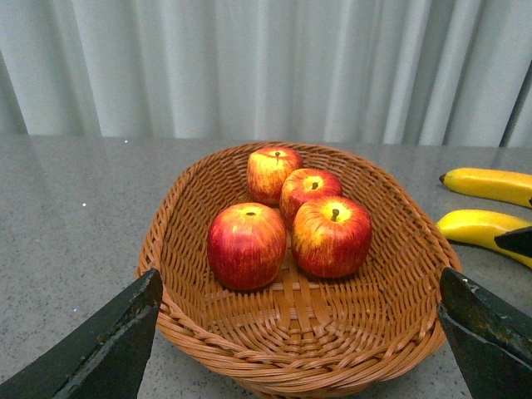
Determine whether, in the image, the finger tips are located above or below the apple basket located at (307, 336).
In the image, the finger tips are above the apple basket located at (307, 336).
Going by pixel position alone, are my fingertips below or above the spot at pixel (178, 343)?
In the picture, the fingertips are above the spot at pixel (178, 343).
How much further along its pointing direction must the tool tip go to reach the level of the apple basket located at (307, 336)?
Roughly 8.7 centimetres.
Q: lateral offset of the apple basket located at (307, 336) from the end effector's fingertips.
That's 2.3 centimetres to the right.
